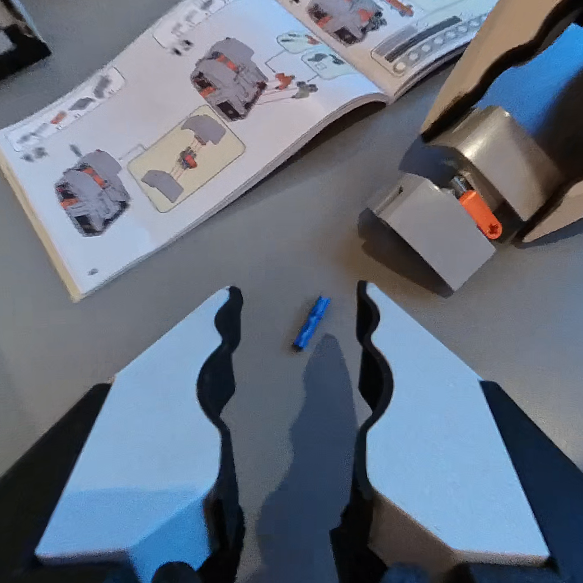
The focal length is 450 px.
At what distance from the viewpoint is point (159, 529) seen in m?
0.064

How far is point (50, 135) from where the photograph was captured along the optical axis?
257mm

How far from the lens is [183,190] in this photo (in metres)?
0.225

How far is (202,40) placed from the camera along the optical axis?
256 mm

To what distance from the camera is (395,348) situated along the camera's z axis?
102 mm

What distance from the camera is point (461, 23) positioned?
0.248 metres

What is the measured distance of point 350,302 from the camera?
19.2 cm

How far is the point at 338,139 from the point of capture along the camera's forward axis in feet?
0.768

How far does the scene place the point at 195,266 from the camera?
210 millimetres
